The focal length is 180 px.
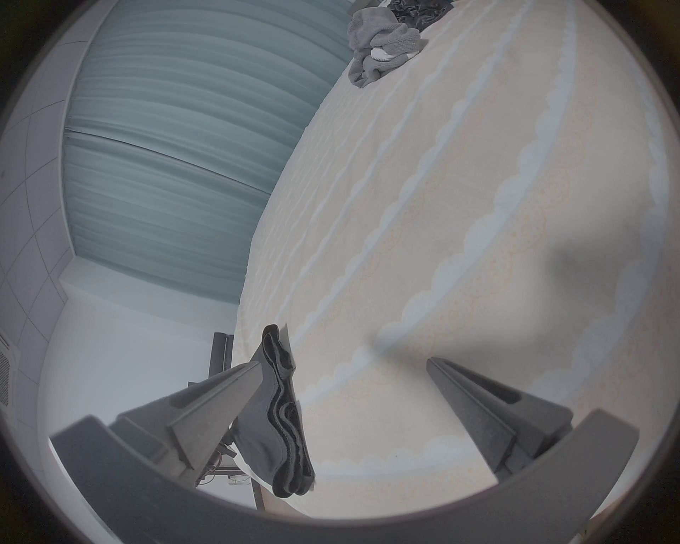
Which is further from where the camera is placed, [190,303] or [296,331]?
[190,303]

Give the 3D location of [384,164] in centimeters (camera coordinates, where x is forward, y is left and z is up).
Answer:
(17.1, -4.7, 11.1)

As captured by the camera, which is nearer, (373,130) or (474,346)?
(474,346)

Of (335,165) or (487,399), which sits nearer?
(487,399)

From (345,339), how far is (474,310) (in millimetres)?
104

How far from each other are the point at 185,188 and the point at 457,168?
1.86 m

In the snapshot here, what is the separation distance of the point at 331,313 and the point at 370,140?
0.22m

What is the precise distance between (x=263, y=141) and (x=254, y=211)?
1.999 feet

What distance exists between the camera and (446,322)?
0.09 metres

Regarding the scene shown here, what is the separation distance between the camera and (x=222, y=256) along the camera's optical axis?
5.702 feet

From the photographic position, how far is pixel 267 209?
3.336 feet

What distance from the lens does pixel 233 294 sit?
2155 mm

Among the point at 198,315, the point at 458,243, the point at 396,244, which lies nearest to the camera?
the point at 458,243

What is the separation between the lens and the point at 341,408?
0.13m

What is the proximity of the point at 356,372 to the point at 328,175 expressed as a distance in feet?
0.99

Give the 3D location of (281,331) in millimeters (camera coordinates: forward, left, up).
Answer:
(279, 92, -94)

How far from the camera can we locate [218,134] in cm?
99.5

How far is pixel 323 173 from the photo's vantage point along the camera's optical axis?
0.33m

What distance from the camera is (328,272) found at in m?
0.20

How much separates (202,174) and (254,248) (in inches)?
36.56

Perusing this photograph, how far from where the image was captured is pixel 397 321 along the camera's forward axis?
0.12 m

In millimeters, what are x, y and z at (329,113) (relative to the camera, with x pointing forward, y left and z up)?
(504, 35, 543)

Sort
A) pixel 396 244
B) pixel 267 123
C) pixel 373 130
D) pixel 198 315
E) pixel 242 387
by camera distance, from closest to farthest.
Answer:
pixel 242 387, pixel 396 244, pixel 373 130, pixel 267 123, pixel 198 315
